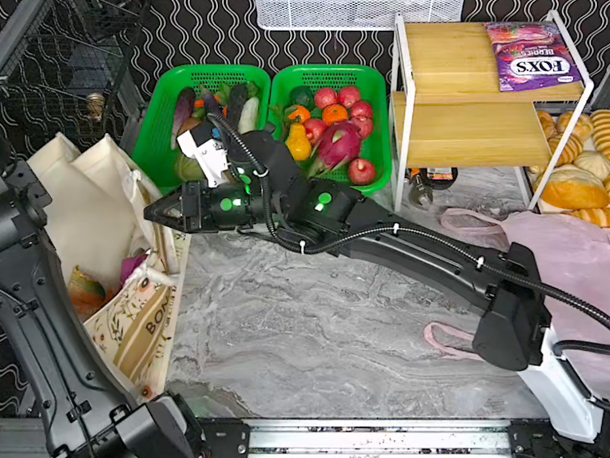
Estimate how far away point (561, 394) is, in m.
0.591
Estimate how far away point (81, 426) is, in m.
0.379
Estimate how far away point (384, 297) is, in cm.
92.1
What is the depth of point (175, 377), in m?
0.831
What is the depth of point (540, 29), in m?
0.835
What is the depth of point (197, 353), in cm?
85.5
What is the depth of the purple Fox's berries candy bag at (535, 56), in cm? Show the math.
Edge pixels: (496, 56), (574, 56)
Real size ≈ 12.5 cm
Size in the image = 574 - 496 = 78 px
Focal length ≈ 490 px
Distance from the camera = focal length · real size / size in the image = 490 · 12.5 / 78 = 78.5 cm
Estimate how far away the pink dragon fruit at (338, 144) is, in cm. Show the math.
Edge pixels: (319, 162), (356, 125)
Real size ≈ 11.4 cm
Size in the image = √((356 - 319)² + (162 - 125)²) = 52 px
Distance from the camera = focal length · real size / size in the image = 490 · 11.4 / 52 = 107.4 cm
